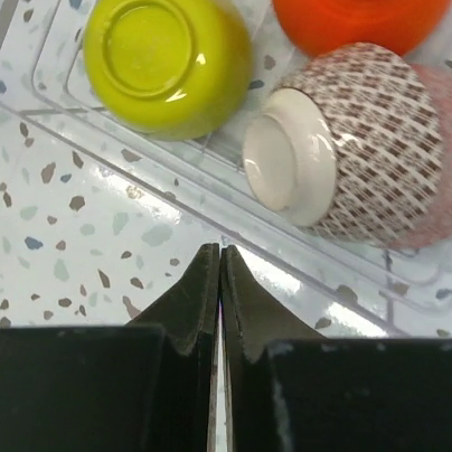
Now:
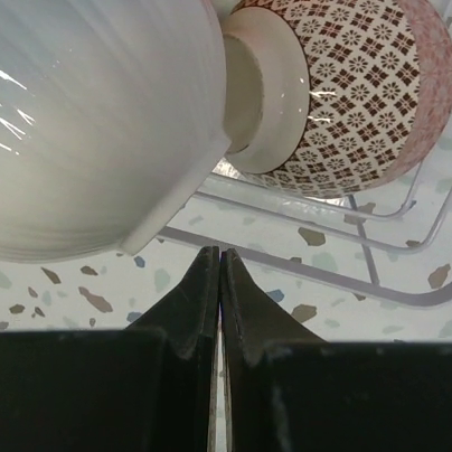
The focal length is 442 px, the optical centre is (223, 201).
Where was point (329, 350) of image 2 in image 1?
on the gripper
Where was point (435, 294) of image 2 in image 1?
out of view
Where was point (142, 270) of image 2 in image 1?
hidden
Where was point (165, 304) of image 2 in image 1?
on the gripper
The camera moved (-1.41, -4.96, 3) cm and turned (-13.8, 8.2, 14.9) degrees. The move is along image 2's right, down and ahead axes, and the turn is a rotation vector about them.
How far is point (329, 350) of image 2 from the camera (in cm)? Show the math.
In image 1: it moves with the camera, so can't triangulate
Depth ≈ 3.3 cm
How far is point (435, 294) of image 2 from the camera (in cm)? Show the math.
In image 1: out of view, so can't triangulate
Depth ≈ 31.4 cm
